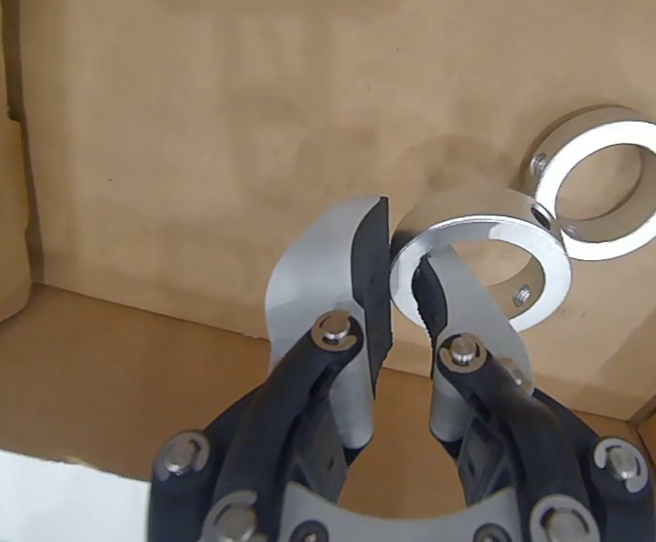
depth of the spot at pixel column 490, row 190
Approximately 11.9 cm.
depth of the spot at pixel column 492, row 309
Approximately 10.5 cm.
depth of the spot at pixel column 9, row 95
Approximately 14.1 cm.
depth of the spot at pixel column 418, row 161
Approximately 13.9 cm.
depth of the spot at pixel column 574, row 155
Approximately 11.6 cm.
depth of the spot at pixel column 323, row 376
Approximately 8.8 cm.
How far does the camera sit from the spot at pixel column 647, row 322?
Approximately 16.8 cm.
